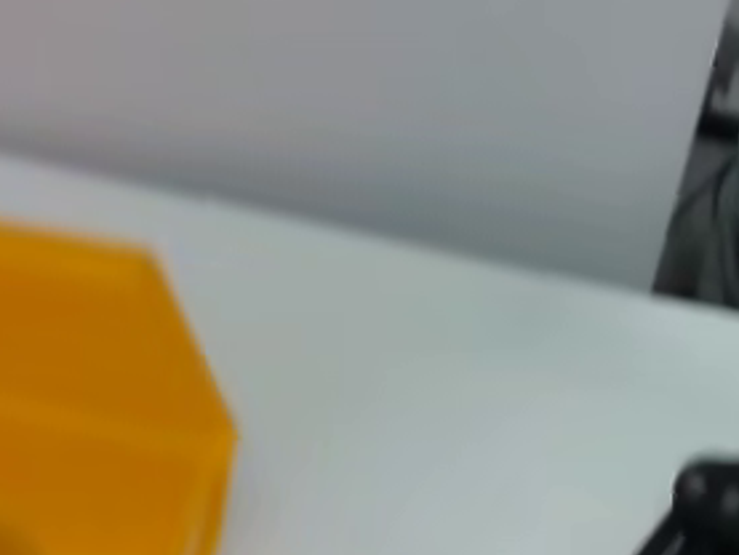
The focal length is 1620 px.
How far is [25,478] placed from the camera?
21.18 inches

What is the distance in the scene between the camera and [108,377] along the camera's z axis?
52.7 cm

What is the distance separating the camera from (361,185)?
84.0 centimetres

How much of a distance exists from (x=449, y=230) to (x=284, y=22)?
138 millimetres

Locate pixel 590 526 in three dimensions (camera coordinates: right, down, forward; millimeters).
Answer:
(85, 96, 621)

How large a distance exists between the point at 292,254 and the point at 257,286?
3.7 cm

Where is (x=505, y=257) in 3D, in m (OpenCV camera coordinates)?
(0.071, -0.010, 0.852)

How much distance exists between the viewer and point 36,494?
1.771 ft

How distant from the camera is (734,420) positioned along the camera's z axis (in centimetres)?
70.2

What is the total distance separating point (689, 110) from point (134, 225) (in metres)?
0.278

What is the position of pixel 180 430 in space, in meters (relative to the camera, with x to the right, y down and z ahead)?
(-0.063, 0.051, 0.535)

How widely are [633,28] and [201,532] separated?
38.8 cm

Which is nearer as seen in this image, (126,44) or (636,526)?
(636,526)

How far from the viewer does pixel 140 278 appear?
1.668 ft

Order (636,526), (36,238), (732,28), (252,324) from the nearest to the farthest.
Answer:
(36,238)
(636,526)
(252,324)
(732,28)

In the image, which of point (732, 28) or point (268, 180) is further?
point (732, 28)

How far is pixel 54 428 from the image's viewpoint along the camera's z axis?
1.739 ft

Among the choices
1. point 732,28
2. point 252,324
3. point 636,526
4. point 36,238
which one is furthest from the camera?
point 732,28

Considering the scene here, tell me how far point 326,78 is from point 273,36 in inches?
1.32

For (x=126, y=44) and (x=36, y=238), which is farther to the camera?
(x=126, y=44)

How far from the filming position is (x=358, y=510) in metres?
0.609

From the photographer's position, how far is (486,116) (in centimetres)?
81.7

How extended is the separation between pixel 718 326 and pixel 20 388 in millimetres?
367
